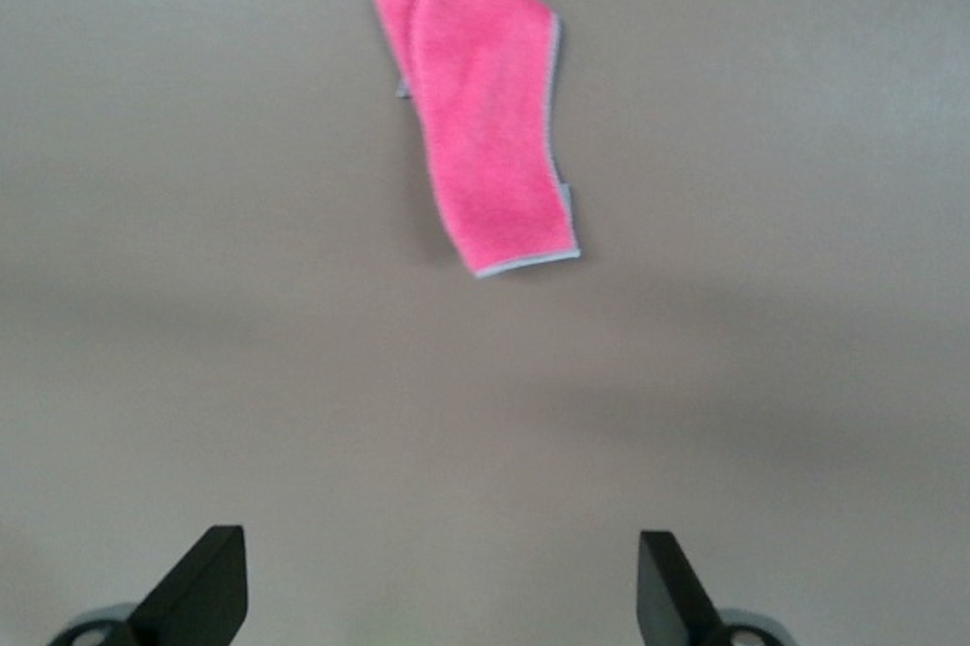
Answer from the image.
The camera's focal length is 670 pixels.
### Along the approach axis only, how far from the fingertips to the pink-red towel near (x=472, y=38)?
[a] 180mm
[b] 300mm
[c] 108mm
b

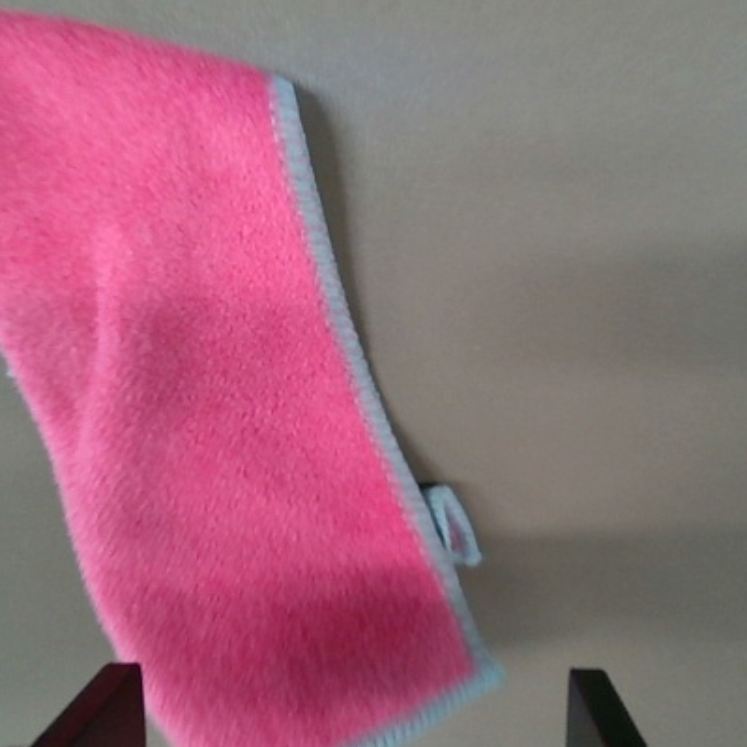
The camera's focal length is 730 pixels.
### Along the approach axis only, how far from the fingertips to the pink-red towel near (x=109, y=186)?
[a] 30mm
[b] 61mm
a

